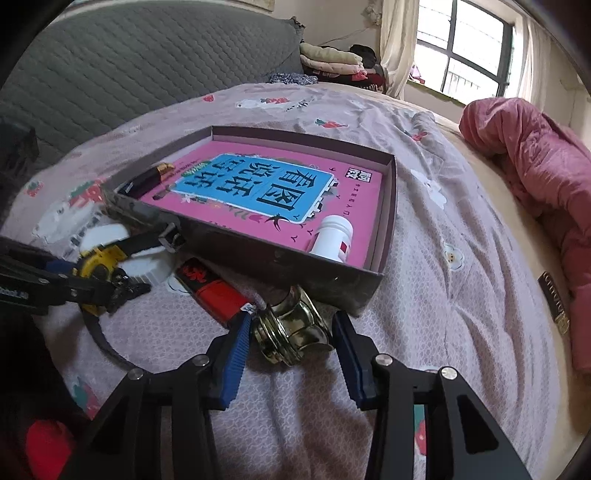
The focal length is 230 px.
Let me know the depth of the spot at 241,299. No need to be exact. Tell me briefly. About 15 cm.
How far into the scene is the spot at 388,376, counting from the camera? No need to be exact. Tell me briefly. Roughly 7 cm.
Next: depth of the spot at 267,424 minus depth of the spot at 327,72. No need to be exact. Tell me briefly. My estimate is -125 cm.
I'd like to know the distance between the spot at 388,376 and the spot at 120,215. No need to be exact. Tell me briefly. Estimated: 27 cm.
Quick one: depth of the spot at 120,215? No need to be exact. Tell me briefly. 19 cm or so.
